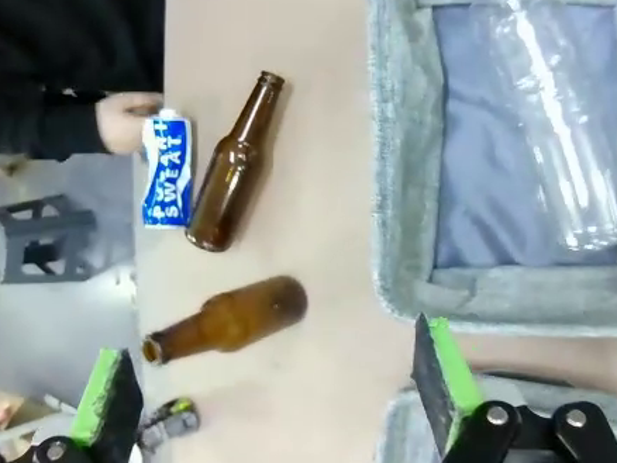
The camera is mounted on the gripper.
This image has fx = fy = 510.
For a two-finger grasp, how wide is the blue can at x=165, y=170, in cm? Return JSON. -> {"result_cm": 5.1}
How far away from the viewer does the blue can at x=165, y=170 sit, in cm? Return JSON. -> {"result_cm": 56.7}
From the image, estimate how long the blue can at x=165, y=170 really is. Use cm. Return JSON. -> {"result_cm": 13.2}
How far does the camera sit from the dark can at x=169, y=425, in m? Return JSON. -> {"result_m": 0.581}
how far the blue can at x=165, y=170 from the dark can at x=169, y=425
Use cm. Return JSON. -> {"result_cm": 30.7}
